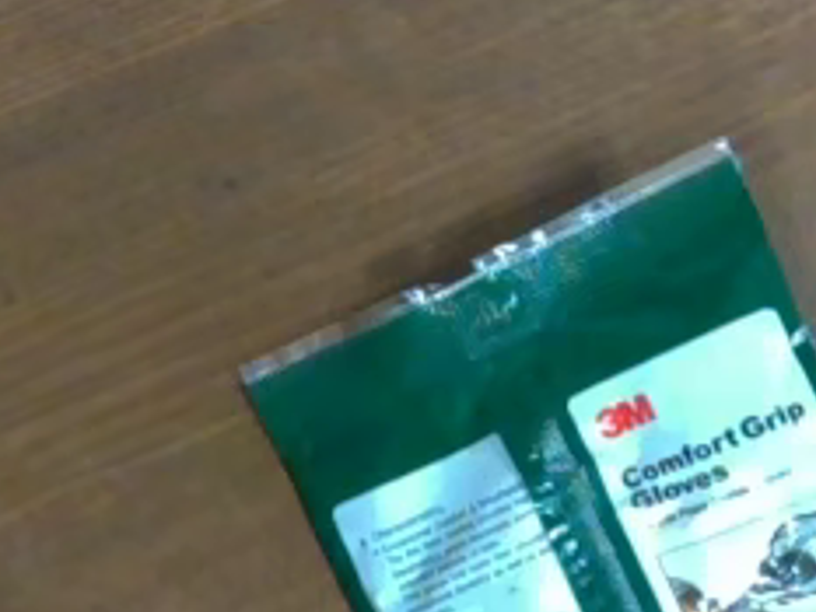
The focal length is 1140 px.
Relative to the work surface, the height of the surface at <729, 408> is 2.6 cm.
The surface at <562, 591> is 1.6 cm above the work surface.
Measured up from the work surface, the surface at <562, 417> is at 1.7 cm.
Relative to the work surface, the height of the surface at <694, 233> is 2.0 cm.
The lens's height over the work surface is 31.6 cm.
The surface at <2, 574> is 0.0 cm above the work surface.
